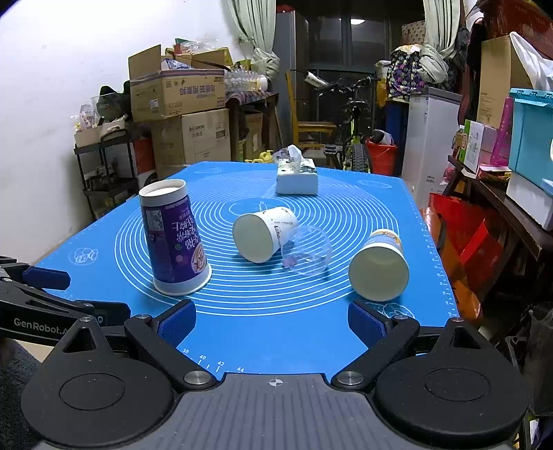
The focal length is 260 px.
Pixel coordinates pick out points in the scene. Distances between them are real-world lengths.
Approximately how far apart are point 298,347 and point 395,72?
7.411ft

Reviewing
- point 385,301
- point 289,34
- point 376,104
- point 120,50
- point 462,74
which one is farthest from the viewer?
point 376,104

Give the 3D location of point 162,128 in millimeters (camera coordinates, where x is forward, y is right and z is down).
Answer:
(1097, -559, -565)

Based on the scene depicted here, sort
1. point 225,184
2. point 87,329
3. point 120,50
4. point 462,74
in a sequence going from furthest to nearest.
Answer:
point 462,74 → point 120,50 → point 225,184 → point 87,329

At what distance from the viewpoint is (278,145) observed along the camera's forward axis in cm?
225.7

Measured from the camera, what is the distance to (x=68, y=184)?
1074 mm

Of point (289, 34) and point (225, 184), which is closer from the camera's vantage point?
point (225, 184)

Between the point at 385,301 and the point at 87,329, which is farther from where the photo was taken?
the point at 385,301

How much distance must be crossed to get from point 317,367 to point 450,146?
1.511 m

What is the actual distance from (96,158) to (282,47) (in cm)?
189.2

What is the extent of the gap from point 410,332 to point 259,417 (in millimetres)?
61

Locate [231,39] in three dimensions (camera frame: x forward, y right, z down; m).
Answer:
(1.681, -0.384, -1.738)

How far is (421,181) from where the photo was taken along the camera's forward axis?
138.0 cm

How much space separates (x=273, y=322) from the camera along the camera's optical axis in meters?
0.257

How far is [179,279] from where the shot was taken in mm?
282

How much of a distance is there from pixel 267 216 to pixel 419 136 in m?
1.528

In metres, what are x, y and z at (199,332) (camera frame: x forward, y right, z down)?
(0.244, -0.078, 0.091)

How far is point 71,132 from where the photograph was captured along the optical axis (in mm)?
987

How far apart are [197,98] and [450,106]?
1.374 metres

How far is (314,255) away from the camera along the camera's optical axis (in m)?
0.347

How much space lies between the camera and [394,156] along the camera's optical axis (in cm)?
198.5

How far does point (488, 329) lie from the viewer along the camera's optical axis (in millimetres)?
569
